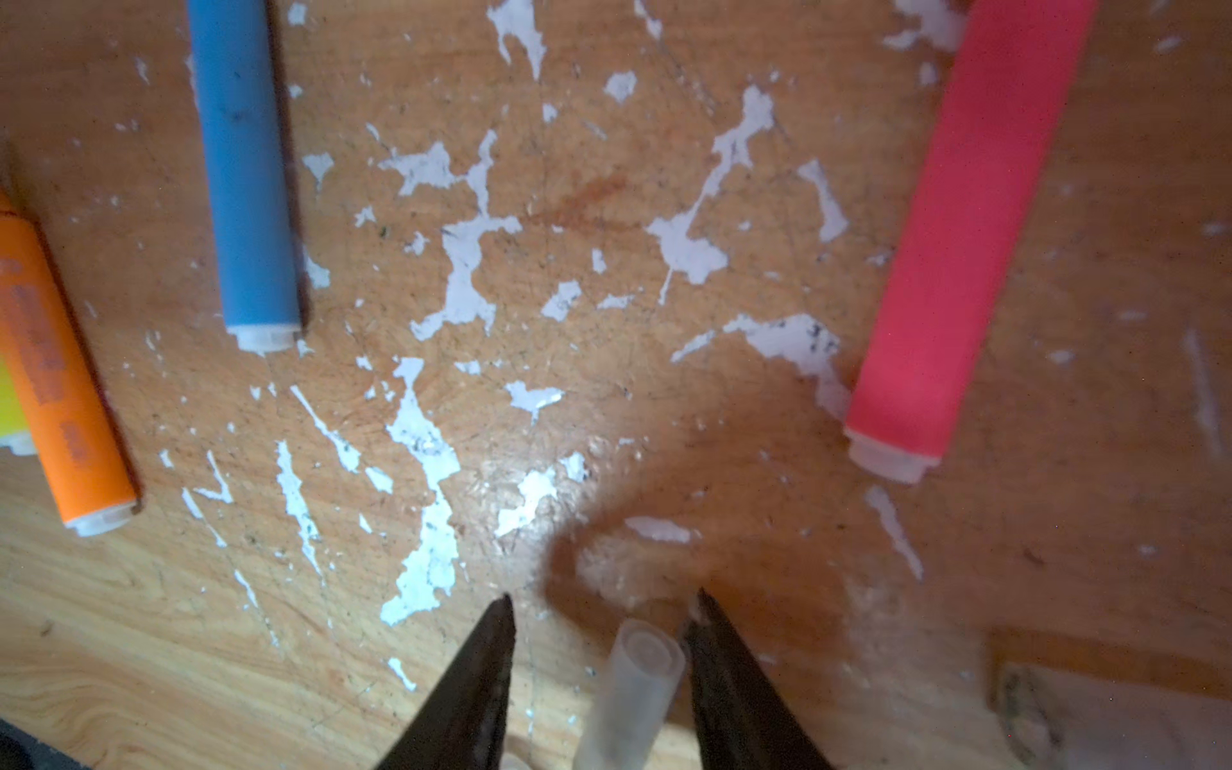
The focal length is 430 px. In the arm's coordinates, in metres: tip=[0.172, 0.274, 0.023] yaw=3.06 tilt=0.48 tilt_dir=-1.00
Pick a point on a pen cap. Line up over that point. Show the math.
Pen cap: at (618, 726)
Spot straight below the gripper: (608, 595)
Error right in the image ≈ 0.005 m
Error up in the image ≈ -0.022 m
Image right, in the arm's axes = (cos(yaw), sin(yaw)) = (cos(3.06), sin(3.06)) = (-0.997, 0.082)
Image up, in the arm's axes = (-sin(yaw), cos(yaw)) = (-0.082, -0.997)
Move = error right × image right + error up × image up = 0.005 × (-0.997, 0.082) + (-0.022) × (-0.082, -0.997) = (-0.003, 0.022) m
New position = tip + move = (0.172, 0.274) + (-0.003, 0.022) = (0.169, 0.296) m
Distance to move = √((-0.003)² + 0.022²) = 0.022 m
Already lined up (within 0.02 m)? 0.022 ≥ 0.02, so no
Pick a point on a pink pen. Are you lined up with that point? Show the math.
Pink pen: at (1020, 52)
Spot straight below the gripper: (608, 595)
Error right in the image ≈ 0.068 m
Error up in the image ≈ 0.098 m
Image right, in the arm's axes = (cos(yaw), sin(yaw)) = (cos(3.06), sin(3.06)) = (-0.997, 0.082)
Image up, in the arm's axes = (-sin(yaw), cos(yaw)) = (-0.082, -0.997)
Move = error right × image right + error up × image up = 0.068 × (-0.997, 0.082) + 0.098 × (-0.082, -0.997) = (-0.076, -0.092) m
New position = tip + move = (0.172, 0.274) + (-0.076, -0.092) = (0.096, 0.182) m
Distance to move = √((-0.076)² + (-0.092)²) = 0.119 m
Lined up (within 0.02 m)? 0.119 ≥ 0.02, so no
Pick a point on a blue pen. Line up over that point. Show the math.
Blue pen: at (237, 105)
Spot straight below the gripper: (608, 595)
Error right in the image ≈ -0.088 m
Error up in the image ≈ 0.110 m
Image right, in the arm's axes = (cos(yaw), sin(yaw)) = (cos(3.06), sin(3.06)) = (-0.997, 0.082)
Image up, in the arm's axes = (-sin(yaw), cos(yaw)) = (-0.082, -0.997)
Move = error right × image right + error up × image up = -0.088 × (-0.997, 0.082) + 0.110 × (-0.082, -0.997) = (0.079, -0.117) m
New position = tip + move = (0.172, 0.274) + (0.079, -0.117) = (0.251, 0.157) m
Distance to move = √(0.079² + (-0.117)²) = 0.141 m
Already lined up (within 0.02 m)? 0.141 ≥ 0.02, so no
